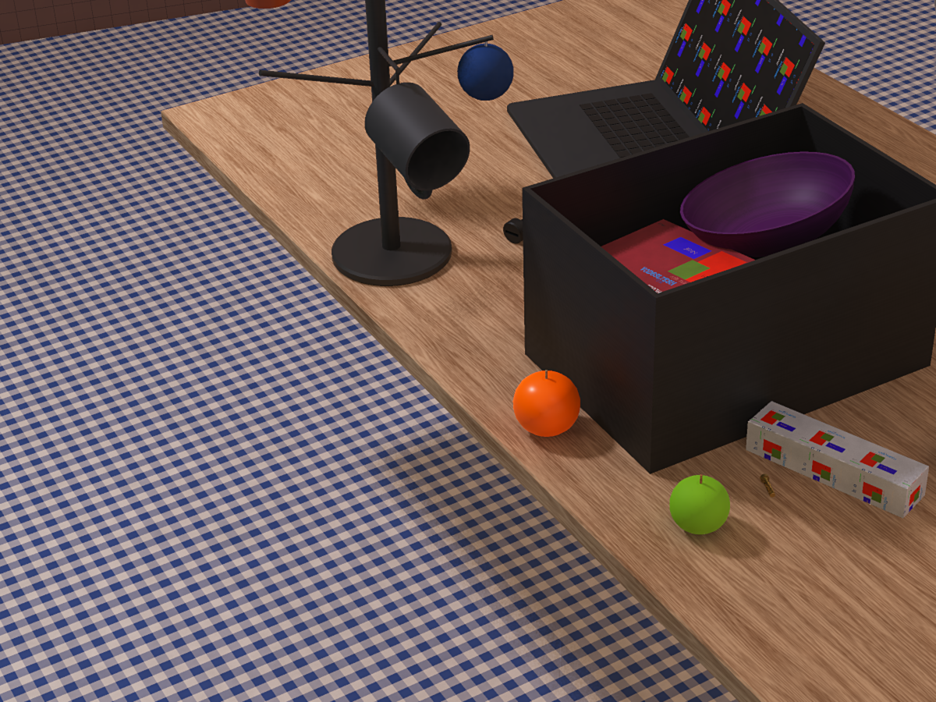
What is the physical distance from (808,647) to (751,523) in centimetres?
18.0

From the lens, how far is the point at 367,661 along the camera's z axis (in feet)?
9.01

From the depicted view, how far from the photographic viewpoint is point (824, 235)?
208.1 centimetres

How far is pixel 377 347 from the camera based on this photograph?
346.3cm

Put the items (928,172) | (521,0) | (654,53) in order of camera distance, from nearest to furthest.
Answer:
(928,172) < (654,53) < (521,0)

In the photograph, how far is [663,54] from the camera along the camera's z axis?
8.798 ft

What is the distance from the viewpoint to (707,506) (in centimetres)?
172.6

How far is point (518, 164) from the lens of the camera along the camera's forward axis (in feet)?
7.90

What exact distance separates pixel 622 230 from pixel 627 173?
0.07 meters

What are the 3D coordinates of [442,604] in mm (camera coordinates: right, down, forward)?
(-41, 411, 2848)

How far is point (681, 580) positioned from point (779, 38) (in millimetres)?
891

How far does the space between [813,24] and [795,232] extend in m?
2.95

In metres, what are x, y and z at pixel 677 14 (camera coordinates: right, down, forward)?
(0.335, -0.538, 2.804)

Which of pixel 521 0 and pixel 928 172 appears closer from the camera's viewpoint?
pixel 928 172

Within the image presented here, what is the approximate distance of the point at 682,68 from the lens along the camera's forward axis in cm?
251.9

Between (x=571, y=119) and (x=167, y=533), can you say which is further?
(x=167, y=533)

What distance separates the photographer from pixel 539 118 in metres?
2.50
